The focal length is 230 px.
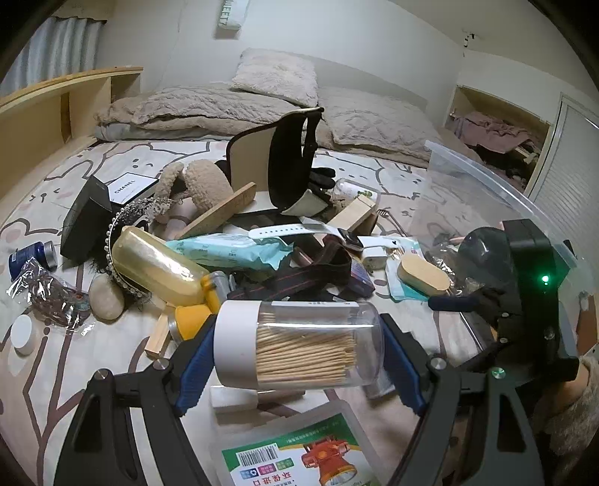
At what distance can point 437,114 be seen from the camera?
46.05 inches

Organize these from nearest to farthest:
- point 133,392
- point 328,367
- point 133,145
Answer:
point 133,392, point 328,367, point 133,145

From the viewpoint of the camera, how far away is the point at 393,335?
3.57 inches

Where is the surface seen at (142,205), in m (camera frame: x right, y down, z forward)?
(-0.213, -0.071, 0.261)

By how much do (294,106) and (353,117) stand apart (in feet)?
0.83

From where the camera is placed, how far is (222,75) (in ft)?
2.79

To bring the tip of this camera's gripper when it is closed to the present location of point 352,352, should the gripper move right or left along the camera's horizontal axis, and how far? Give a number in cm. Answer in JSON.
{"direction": "right", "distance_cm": 2.5}

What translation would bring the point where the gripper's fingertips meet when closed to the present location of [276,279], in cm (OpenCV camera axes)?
(-1.9, -1.3, 8.9)

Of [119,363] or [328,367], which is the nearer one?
[328,367]

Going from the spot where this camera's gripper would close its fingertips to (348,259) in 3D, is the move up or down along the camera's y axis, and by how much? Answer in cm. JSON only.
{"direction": "up", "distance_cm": 3.2}

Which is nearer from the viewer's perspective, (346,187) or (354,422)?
(354,422)

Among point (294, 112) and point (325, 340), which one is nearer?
point (325, 340)

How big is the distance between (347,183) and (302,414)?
16.05 inches

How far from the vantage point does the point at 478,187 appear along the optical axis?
24.3cm

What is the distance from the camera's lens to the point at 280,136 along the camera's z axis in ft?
1.15

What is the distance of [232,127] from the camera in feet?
2.27

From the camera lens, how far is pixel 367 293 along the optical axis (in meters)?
0.29

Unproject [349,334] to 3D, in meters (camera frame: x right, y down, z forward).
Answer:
(0.023, 0.034, 0.096)

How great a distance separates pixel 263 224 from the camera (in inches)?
13.87

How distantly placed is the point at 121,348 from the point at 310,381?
8.23 inches

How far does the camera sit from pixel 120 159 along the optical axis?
470mm

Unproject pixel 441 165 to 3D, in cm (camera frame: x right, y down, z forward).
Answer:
(24.2, -15.2, 30.7)

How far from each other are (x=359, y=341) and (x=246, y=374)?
52 mm

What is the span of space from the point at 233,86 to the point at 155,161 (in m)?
0.49

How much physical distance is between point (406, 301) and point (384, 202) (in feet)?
1.05

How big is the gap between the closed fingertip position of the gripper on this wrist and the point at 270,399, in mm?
102

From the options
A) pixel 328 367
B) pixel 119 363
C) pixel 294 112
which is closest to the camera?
pixel 328 367
